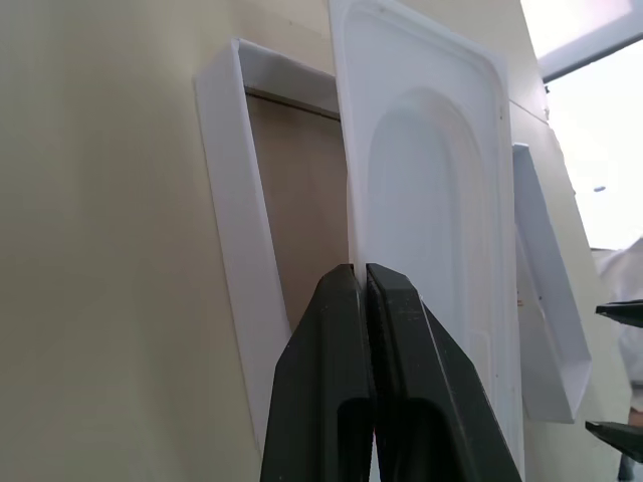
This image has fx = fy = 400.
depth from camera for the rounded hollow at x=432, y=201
15 centimetres
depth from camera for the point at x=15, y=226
9 centimetres
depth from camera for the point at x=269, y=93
16 centimetres
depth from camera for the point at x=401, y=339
7 centimetres
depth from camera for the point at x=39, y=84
10 centimetres
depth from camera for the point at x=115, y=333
10 centimetres
